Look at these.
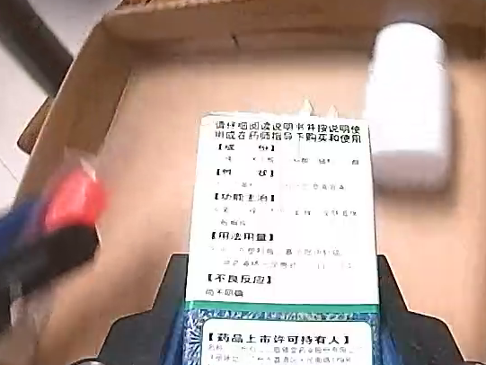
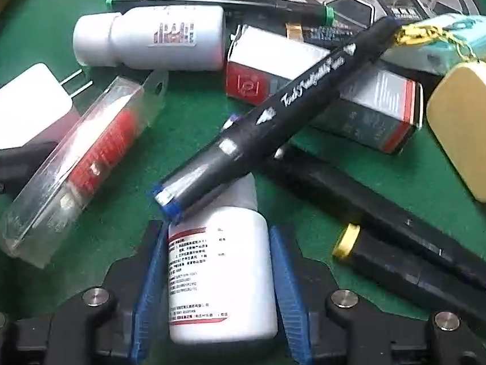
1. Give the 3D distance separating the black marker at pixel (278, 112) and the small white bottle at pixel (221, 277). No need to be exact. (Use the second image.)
6 centimeters.
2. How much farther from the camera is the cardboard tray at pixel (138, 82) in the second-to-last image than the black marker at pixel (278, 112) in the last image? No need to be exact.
18 centimeters.
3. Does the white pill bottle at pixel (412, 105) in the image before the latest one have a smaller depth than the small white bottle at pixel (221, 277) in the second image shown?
No.
